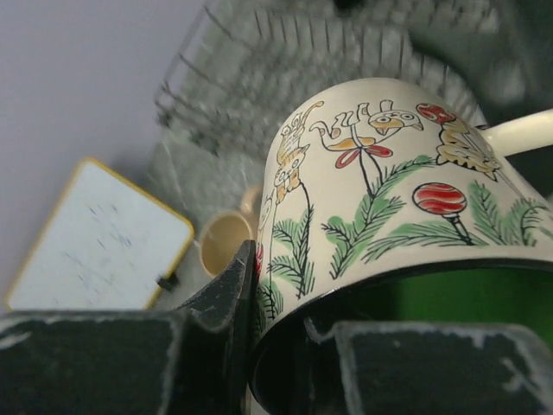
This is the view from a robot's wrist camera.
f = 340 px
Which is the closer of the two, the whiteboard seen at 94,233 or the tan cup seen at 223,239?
tan cup
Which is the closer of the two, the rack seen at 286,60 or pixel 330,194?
pixel 330,194
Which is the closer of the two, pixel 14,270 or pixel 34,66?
pixel 34,66
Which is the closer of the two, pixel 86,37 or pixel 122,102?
pixel 86,37
